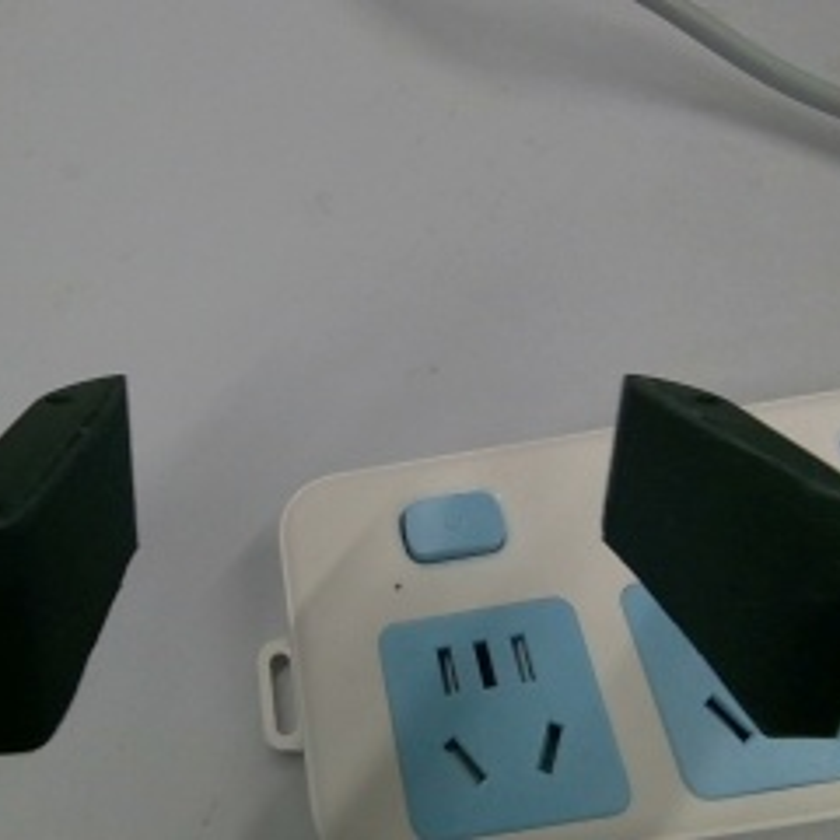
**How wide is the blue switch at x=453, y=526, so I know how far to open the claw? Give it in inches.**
0.5 in

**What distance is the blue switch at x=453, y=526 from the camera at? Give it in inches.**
5.5 in

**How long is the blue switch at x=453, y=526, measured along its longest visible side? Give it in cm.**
1.8 cm

